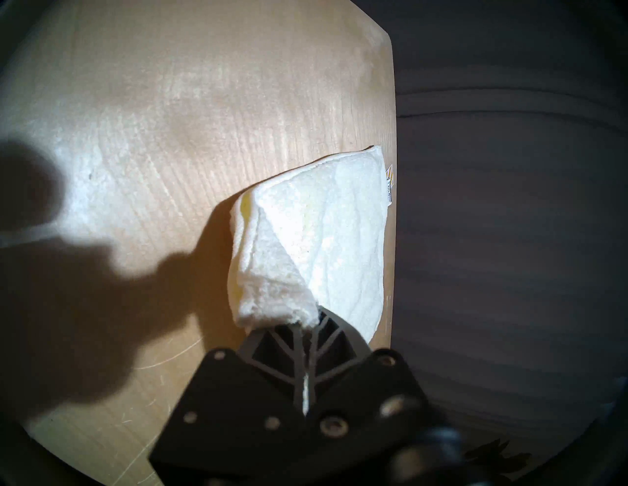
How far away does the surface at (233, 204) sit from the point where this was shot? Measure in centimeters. 15.1 cm
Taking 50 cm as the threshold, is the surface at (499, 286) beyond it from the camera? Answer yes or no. yes
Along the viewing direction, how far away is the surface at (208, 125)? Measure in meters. 0.130 m
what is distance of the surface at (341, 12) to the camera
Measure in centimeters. 22.0 cm
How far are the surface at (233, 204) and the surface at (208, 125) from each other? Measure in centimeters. 4.9 cm
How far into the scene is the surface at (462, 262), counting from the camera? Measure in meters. 0.904 m
